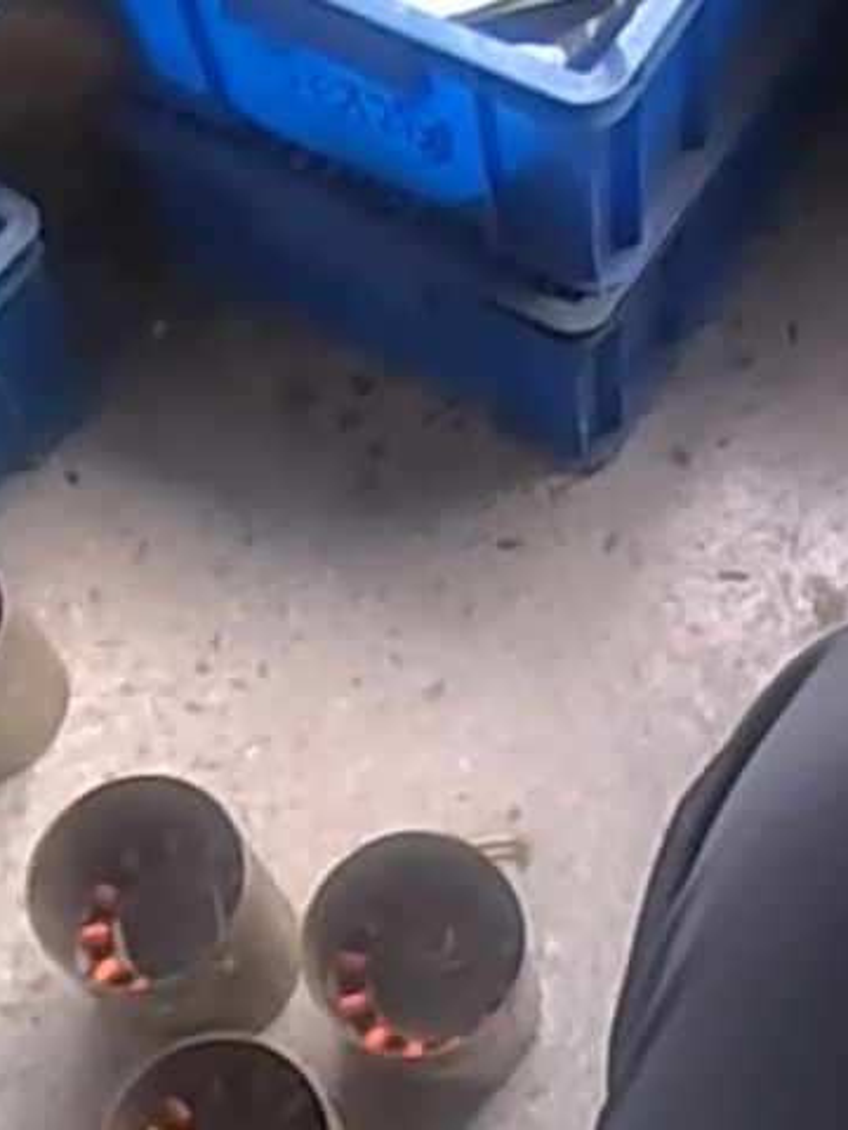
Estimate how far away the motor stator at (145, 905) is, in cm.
79.0
